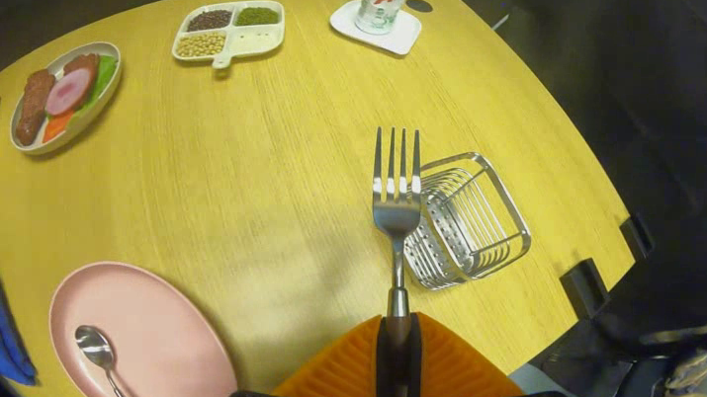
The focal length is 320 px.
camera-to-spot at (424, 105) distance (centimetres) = 40
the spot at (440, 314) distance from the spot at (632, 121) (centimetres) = 71
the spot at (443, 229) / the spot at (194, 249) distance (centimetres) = 24
